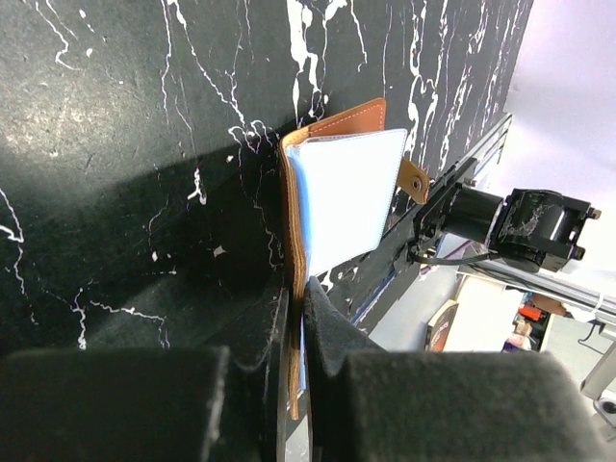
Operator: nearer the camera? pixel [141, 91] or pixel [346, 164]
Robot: pixel [141, 91]
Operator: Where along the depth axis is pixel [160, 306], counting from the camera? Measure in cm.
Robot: 15.6
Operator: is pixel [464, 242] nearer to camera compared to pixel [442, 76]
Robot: No
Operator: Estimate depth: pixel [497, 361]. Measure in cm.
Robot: 3.3
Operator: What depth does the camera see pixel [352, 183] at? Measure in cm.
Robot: 16.5
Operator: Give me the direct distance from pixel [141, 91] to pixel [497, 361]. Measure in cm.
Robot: 12.3
